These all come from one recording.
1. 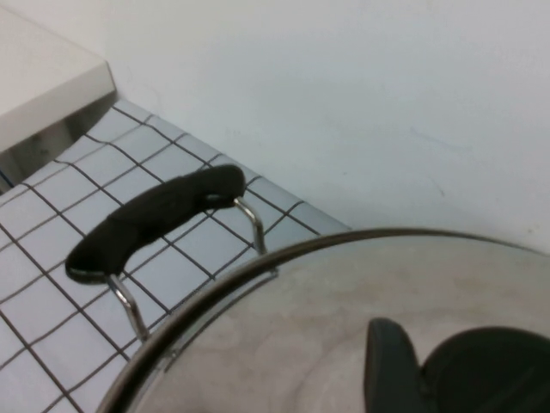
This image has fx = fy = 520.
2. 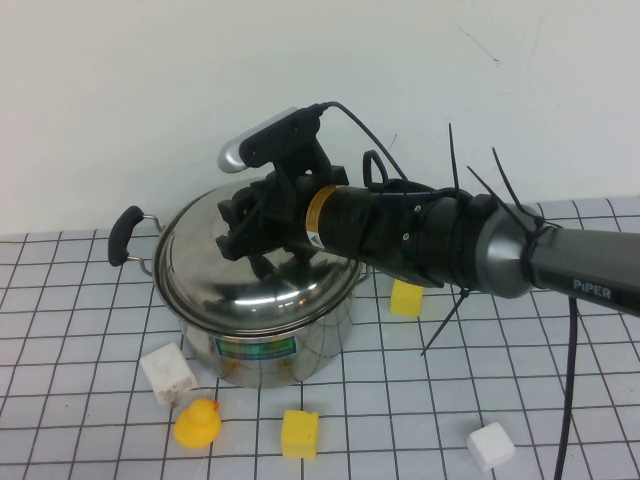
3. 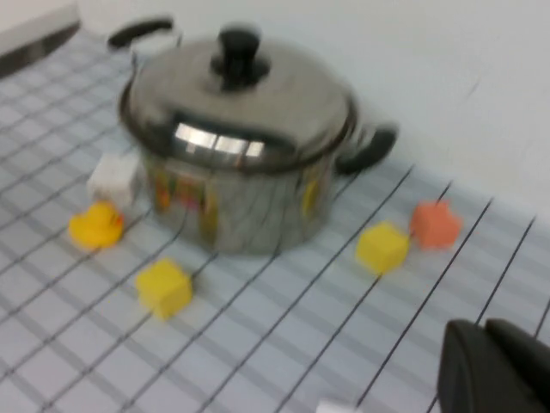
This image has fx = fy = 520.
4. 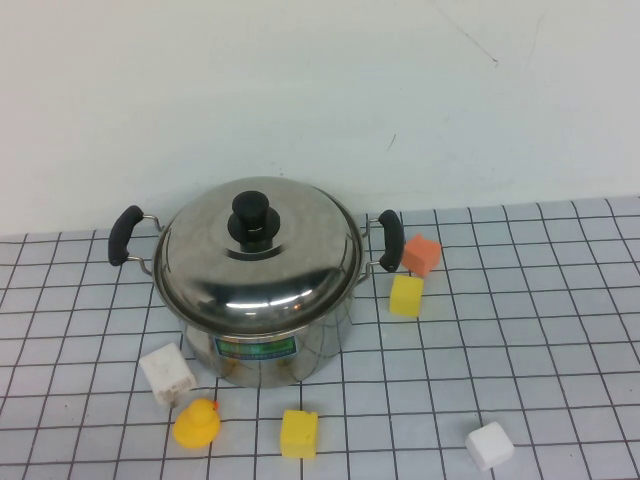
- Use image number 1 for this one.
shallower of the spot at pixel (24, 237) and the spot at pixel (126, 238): the spot at pixel (126, 238)
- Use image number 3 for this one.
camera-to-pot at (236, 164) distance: 43 cm
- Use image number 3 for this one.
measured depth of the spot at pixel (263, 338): 47 cm
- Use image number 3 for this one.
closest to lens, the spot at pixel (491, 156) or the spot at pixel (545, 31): the spot at pixel (545, 31)
